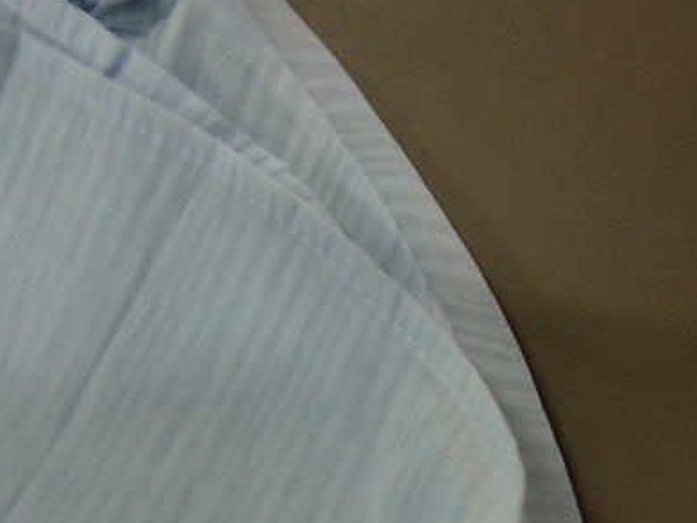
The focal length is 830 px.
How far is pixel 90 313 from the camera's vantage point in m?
0.188

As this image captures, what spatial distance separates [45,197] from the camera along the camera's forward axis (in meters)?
0.192

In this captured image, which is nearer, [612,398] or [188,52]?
[612,398]

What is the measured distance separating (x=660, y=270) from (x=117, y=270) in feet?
0.385

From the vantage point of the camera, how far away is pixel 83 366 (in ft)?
0.615

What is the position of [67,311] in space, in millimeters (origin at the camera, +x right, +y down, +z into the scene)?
(-64, 11, 189)

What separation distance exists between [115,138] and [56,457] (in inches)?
2.90

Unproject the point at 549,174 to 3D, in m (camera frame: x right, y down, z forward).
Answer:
(0.042, -0.018, 0.173)

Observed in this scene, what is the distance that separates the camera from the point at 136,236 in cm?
18.7

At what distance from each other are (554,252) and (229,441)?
8.1cm

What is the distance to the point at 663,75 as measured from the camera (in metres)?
0.170

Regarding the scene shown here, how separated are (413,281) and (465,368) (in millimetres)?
22

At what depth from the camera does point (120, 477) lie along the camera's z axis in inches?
7.23

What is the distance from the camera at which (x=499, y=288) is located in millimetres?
173

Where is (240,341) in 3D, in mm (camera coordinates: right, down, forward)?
(-24, 18, 181)

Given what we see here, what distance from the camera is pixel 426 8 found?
18.1 cm

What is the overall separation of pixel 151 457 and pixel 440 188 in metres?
0.087

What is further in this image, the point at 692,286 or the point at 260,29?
the point at 260,29

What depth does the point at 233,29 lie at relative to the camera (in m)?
0.187

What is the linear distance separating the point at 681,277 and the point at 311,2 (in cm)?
9.9
